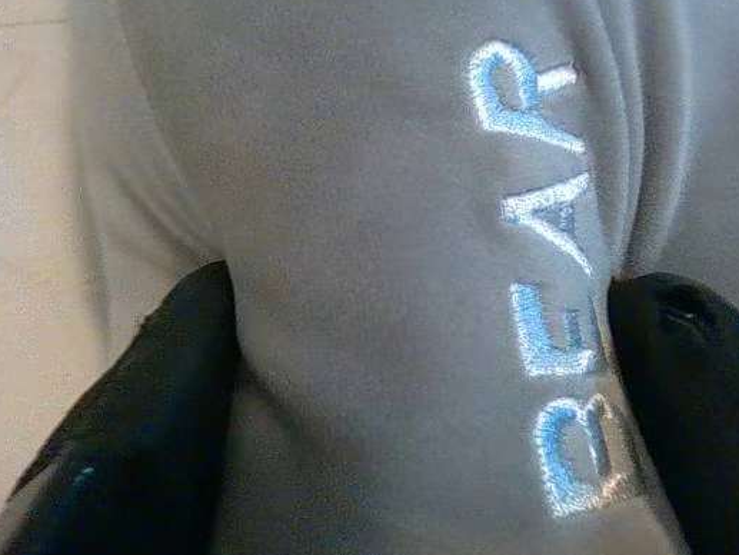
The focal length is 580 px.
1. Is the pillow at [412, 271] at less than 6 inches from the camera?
Yes.
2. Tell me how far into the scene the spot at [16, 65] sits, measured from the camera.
About 7.9 inches.
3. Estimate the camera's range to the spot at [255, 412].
Around 3.0 inches.
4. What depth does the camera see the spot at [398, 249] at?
I'd say 2.8 inches.
